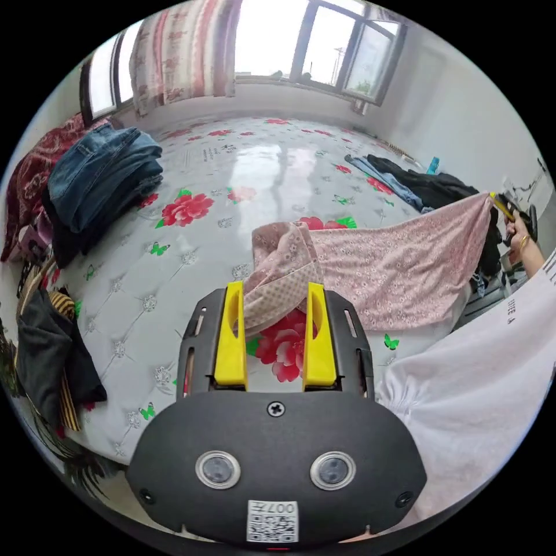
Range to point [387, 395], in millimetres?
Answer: Roughly 220mm
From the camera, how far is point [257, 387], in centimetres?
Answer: Roughly 22.1cm
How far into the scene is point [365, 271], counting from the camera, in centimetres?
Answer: Roughly 33.1cm
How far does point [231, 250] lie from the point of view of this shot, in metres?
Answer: Roughly 0.321m
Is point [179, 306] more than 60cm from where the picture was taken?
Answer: Nope
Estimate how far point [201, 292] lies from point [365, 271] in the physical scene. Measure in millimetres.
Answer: Roughly 339mm
